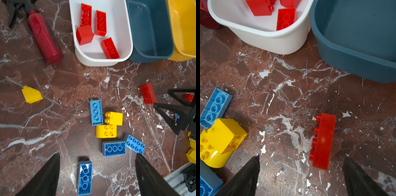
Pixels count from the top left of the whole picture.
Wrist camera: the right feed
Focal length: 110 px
<question>Is the gap between the fingertips and the yellow rounded brick @ column 220, row 140 smaller than 7.3 cm?
(A) Yes (B) No</question>
<answer>(B)</answer>
<question>Gripper aimed at the red brick @ column 323, row 140, within 2 cm?
(A) No (B) Yes</question>
<answer>(A)</answer>
<question>What is the depth value of the red brick @ column 323, row 140?
(A) 24.4 cm (B) 14.1 cm</question>
<answer>(B)</answer>
